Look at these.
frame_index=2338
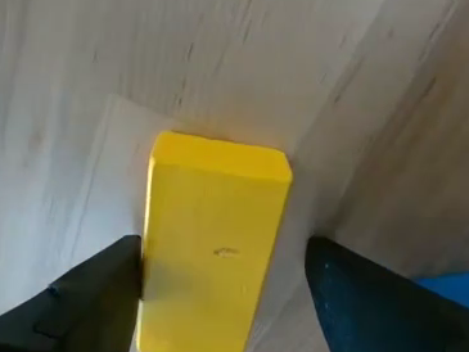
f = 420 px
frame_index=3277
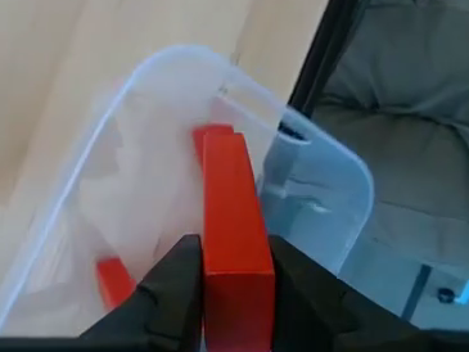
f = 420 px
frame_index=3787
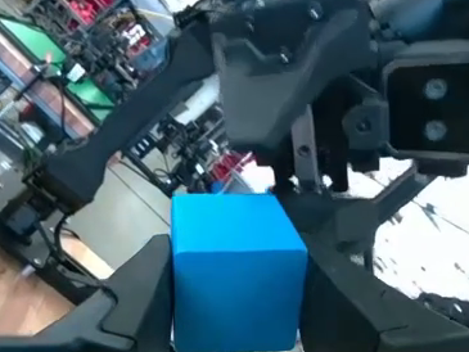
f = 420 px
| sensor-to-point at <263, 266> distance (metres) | 0.09 |
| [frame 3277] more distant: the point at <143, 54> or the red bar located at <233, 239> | point at <143, 54> |
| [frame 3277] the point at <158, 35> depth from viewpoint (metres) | 0.23 |
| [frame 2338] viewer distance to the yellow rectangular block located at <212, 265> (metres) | 0.09 |
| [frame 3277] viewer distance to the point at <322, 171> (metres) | 0.23 |
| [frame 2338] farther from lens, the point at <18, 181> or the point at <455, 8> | point at <18, 181> |
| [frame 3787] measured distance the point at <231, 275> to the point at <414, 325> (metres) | 0.04 |
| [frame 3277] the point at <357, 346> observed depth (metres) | 0.06 |
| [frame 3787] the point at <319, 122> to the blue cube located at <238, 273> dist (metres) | 0.12 |
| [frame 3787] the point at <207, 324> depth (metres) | 0.10 |
